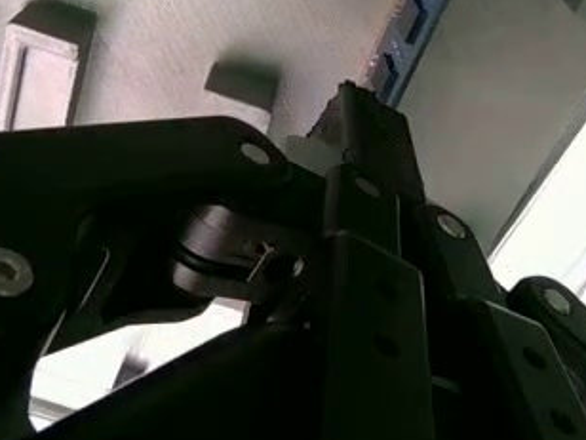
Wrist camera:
Which is further into the scene, the point at (429, 261) or the point at (543, 0)? Answer in a sentence.
Checking the point at (429, 261) against the point at (543, 0), the farther from the camera turns out to be the point at (543, 0).
Tell me the distance from the camera to the point at (137, 362). Answer in a sentence.
Relative to the camera, the point at (137, 362) sits at a depth of 260 millimetres.
Depth of the point at (379, 153) from the viewer? Answer in a sentence.
The point at (379, 153) has a depth from the camera of 139 millimetres.
If you stretched a string from the point at (379, 153) straight to the point at (311, 233), how long would it be? Answer in a sentence.
Taking depth into account, the point at (379, 153) and the point at (311, 233) are 30 millimetres apart.
how far away is the point at (223, 20) from the camera in this shot
Answer in a sentence.
Looking through the camera, the point at (223, 20) is about 180 millimetres away.
What's the depth of the point at (326, 397) in this frame? Answer in a sentence.
The point at (326, 397) lies at roughly 75 millimetres from the camera.
